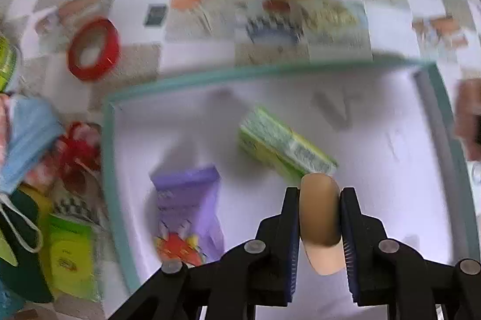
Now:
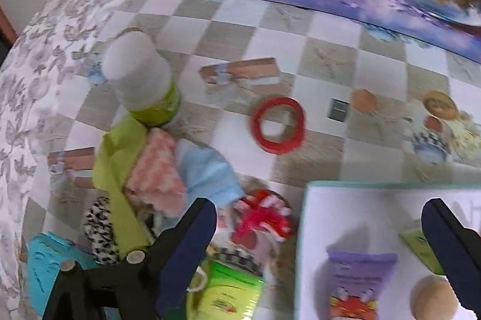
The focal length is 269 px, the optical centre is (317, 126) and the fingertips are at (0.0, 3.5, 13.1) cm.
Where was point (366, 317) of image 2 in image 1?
[191, 260]
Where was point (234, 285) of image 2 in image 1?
[68, 238]
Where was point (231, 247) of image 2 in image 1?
[67, 196]
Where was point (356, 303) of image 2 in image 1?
[178, 242]
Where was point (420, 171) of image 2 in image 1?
[259, 60]
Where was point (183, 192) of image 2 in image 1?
[4, 147]
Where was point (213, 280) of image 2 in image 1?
[52, 236]
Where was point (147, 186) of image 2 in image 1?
out of view
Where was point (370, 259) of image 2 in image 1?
[190, 181]
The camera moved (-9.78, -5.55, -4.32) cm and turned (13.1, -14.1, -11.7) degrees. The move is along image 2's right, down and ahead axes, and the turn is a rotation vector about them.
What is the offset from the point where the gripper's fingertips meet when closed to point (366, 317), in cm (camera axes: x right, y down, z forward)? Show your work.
Same point in image 1: (191, 260)
Lens distortion: too large to triangulate
Estimated depth ≈ 17.1 cm
Right of the camera ≈ 3.9 cm
Down from the camera ≈ 15.1 cm
From the fingertips = (right, down, depth) - fingertips = (3.9, 15.1, 17.1) - (0.0, 3.5, 13.1) = (3.9, 11.6, 4.0) cm
Would the fingertips close on that exact spot? no
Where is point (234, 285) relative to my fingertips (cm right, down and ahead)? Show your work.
Same point in image 1: (68, 238)
Lens distortion: too large to triangulate
Estimated depth ≈ 18.7 cm
Right of the camera ≈ -6.8 cm
Down from the camera ≈ 13.1 cm
From the fingertips = (right, down, depth) - fingertips = (-6.8, 13.1, 18.7) - (0.0, 3.5, 13.1) = (-6.8, 9.6, 5.6) cm
Would the fingertips close on that exact spot? no
